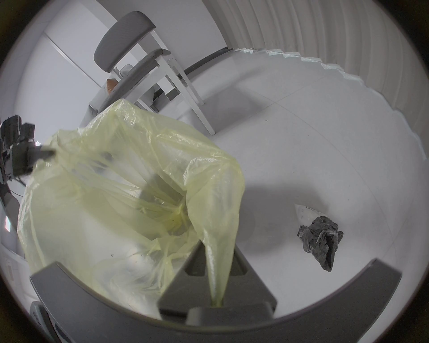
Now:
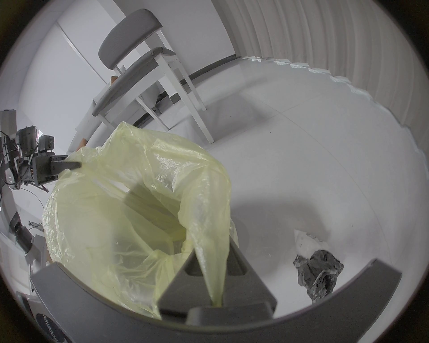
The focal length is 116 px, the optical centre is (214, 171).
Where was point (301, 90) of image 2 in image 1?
[294, 79]
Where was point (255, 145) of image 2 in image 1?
[254, 134]
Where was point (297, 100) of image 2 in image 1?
[290, 89]
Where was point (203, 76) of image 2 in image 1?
[197, 70]
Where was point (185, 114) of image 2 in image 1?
[183, 110]
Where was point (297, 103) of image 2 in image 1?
[290, 92]
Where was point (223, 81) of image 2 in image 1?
[218, 75]
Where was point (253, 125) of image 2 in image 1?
[251, 115]
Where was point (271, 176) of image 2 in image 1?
[270, 160]
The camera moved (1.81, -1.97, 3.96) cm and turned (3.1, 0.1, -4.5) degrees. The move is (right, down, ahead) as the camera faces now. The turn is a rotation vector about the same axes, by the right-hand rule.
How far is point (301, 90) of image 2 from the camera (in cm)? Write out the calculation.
Same point in image 1: (294, 79)
Lens distortion: too large to triangulate
Estimated depth ≈ 49.3 cm
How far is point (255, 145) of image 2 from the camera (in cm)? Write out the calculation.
Same point in image 1: (254, 134)
Lens distortion: small
Without the rotation = (254, 134) rotated by (-3.1, -0.1, 4.5) degrees = (256, 144)
Disparity in x = 256 - 255 = 1 px, too small to triangulate
Estimated depth ≈ 44.1 cm
